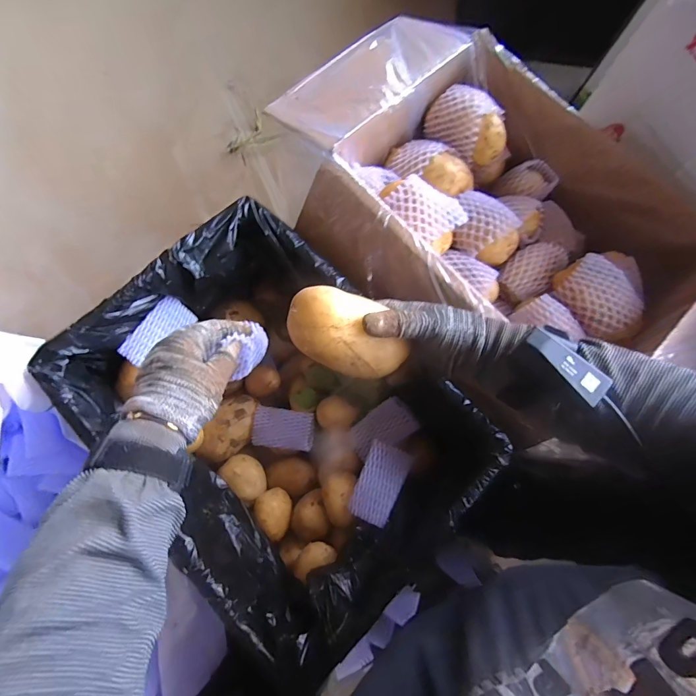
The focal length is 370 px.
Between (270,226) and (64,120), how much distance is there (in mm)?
777

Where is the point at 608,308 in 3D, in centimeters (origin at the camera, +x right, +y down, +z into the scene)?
(31.8, -4.9, 45.3)

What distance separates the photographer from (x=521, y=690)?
18.2 centimetres

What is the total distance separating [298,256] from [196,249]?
0.440 ft

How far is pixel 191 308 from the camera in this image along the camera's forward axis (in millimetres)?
531

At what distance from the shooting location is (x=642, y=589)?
0.678 feet

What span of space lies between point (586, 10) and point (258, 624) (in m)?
1.215

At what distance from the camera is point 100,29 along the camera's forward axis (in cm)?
97.6

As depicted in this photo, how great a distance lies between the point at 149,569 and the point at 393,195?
45.4 centimetres

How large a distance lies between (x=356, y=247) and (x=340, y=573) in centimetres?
38.8

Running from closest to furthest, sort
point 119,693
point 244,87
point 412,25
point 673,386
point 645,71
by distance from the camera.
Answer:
point 119,693
point 673,386
point 645,71
point 412,25
point 244,87

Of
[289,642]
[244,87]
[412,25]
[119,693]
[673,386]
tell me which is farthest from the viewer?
[244,87]

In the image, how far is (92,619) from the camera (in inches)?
8.34

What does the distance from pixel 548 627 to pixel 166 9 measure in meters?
1.475

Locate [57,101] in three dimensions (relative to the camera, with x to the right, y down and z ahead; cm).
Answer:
(-70.2, -59.5, 89.4)

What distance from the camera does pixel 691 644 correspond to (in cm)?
16.8

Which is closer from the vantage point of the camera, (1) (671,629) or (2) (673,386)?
(1) (671,629)

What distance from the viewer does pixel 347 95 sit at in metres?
0.501

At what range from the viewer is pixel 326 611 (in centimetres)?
38.1

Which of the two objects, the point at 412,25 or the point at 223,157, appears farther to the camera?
the point at 223,157

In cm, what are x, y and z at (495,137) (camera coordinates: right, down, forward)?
(20.4, -29.1, 51.1)

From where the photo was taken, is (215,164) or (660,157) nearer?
(660,157)

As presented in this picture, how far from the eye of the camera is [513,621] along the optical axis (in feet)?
0.712
